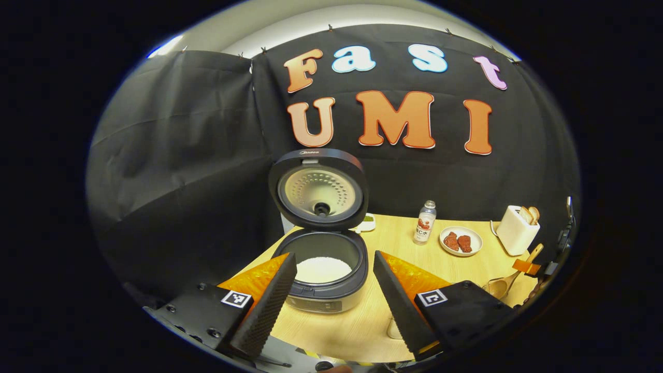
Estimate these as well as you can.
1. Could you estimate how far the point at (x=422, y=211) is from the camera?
About 523 millimeters
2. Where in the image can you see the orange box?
Orange box not visible
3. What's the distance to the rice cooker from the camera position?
About 441 millimeters
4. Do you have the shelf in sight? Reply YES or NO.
NO
